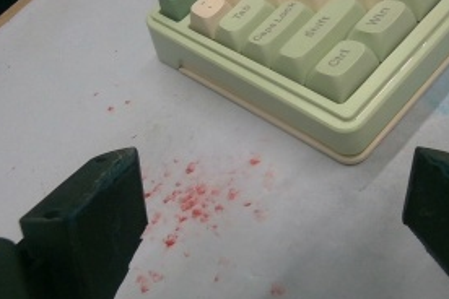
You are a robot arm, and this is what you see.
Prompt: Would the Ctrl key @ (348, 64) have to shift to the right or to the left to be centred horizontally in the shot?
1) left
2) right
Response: 1)

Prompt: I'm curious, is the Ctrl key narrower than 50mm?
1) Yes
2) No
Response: 1)

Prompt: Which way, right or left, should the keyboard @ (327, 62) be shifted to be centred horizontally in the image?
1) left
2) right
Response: 1)

